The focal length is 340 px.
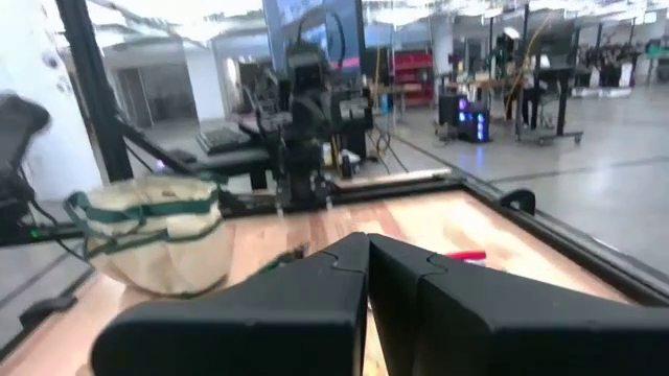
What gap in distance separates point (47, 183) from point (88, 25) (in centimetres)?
371.5

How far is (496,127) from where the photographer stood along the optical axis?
527.1cm

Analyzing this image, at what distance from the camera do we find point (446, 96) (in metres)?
4.893

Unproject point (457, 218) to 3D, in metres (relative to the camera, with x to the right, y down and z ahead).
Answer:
(0.231, 0.054, 0.637)

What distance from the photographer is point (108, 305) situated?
465 mm

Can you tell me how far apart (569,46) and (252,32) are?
3.842 meters

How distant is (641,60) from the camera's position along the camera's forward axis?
191.60 inches

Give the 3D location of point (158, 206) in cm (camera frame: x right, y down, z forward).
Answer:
(-22.2, 2.0, 42.5)

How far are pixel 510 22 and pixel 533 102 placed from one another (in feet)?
3.878

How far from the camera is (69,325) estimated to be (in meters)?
0.432

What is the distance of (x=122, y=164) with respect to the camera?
674 millimetres

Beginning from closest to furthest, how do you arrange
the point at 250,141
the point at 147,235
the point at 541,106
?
the point at 147,235
the point at 250,141
the point at 541,106

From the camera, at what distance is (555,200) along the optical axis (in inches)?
112.05

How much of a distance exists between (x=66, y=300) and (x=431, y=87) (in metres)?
5.293

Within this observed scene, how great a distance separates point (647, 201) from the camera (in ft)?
8.839

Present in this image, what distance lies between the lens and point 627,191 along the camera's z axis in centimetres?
286.9

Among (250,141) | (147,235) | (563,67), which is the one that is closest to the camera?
(147,235)

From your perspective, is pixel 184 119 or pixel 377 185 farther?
pixel 184 119

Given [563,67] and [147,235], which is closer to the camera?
[147,235]

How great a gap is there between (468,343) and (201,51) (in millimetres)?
4815

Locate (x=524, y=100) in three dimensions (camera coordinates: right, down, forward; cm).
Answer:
(253.7, -120.1, 451.2)

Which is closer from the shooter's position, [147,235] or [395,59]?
[147,235]

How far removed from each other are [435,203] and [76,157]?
395.7 cm
